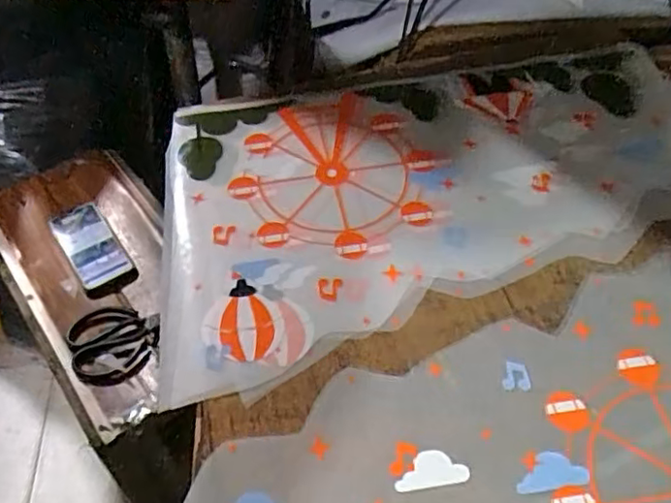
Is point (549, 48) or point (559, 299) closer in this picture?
point (559, 299)

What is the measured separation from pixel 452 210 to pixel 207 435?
0.337 m

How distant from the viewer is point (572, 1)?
33.87 inches

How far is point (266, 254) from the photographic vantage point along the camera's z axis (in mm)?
627

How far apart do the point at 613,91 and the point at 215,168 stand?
0.488 meters

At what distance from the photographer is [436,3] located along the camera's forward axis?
865mm

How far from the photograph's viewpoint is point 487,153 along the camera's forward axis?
0.700 m

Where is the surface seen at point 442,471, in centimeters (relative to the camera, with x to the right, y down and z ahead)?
(8.4, 17.4, 50.2)

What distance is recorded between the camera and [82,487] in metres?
1.216

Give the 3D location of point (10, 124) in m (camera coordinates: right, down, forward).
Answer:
(-0.625, -0.244, 1.138)

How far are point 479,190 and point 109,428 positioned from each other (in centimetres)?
49.6

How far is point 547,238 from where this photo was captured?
0.641 m

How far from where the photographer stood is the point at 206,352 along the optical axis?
55.3 cm

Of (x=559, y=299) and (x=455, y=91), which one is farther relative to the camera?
(x=455, y=91)

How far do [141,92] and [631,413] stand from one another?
3.717 ft

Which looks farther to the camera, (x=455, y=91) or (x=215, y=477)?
(x=455, y=91)

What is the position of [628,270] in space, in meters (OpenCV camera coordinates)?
(0.285, 0.018, 0.619)

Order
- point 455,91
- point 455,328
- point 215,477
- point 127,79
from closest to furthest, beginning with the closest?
point 215,477 < point 455,328 < point 455,91 < point 127,79

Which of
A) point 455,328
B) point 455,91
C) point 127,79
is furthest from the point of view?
point 127,79

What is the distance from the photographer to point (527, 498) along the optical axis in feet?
1.605

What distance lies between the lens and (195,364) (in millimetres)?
547

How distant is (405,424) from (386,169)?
292 mm

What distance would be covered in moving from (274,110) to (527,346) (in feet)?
1.318
